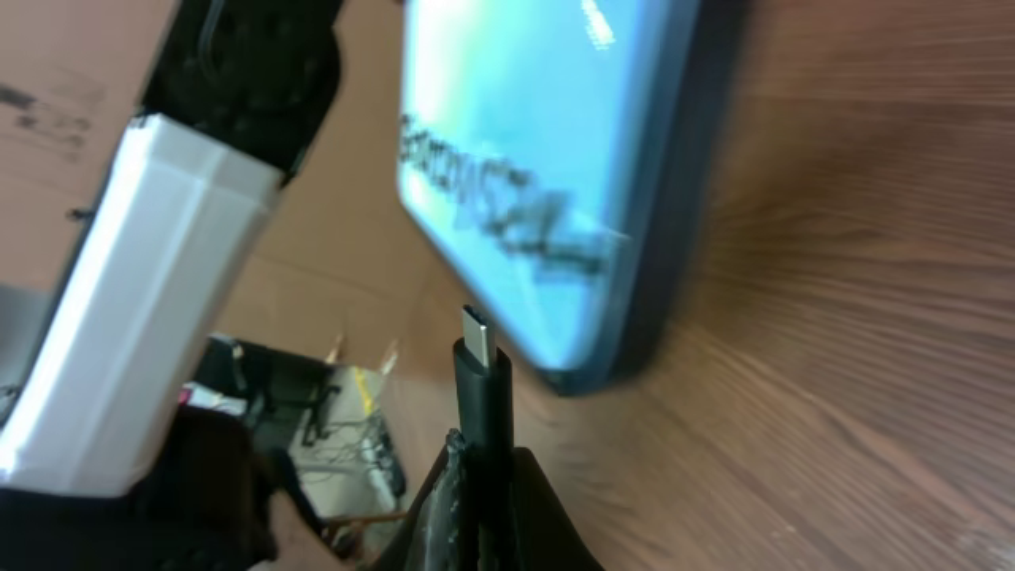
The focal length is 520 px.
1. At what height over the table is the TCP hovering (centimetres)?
around 31.7 cm
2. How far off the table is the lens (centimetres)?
around 37.6 cm
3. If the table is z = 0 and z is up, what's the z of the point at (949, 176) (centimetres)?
around 0.0 cm
